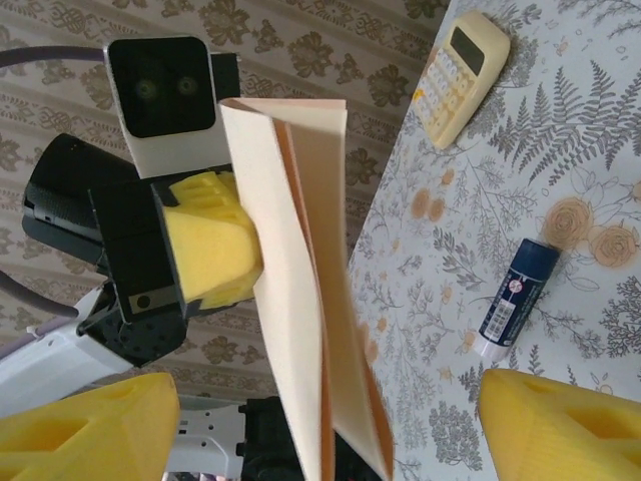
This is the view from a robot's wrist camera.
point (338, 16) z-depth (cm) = 59
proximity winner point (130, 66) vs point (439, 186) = point (130, 66)
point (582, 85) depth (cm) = 30
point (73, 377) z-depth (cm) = 31
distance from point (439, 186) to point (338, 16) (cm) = 33
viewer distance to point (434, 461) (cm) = 36
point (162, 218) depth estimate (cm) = 14
